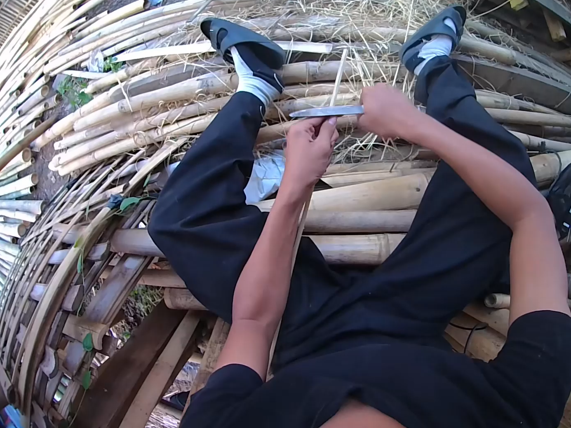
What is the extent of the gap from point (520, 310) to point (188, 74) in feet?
3.127

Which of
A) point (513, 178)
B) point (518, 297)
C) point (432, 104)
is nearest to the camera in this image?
point (518, 297)

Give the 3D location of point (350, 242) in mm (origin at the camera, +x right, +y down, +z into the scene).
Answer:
(117, 52, 443)

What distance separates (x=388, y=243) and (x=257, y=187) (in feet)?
1.140

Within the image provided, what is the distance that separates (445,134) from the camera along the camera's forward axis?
0.922ft

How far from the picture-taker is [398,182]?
18.57 inches

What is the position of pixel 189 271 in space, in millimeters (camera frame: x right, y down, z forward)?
(-159, 95, 389)

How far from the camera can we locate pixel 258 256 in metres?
0.356

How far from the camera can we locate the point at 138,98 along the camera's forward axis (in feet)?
2.191

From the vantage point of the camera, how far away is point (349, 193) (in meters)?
0.500

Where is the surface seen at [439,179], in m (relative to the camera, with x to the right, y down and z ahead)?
(0.276, -0.061, 0.392)

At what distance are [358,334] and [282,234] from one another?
0.224m

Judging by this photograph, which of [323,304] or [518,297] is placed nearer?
[518,297]

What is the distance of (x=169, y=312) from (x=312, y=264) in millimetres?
534

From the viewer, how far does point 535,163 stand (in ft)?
1.265

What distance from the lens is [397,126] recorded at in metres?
0.322

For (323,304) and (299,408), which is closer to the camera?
(299,408)

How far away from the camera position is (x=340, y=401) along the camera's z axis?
179mm

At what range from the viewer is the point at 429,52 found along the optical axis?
0.455 metres

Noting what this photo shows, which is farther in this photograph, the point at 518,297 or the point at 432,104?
the point at 432,104

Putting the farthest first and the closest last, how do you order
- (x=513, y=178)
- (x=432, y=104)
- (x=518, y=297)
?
(x=432, y=104) → (x=513, y=178) → (x=518, y=297)

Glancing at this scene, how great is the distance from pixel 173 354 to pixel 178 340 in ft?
0.187

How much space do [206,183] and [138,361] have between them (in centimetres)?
50.7
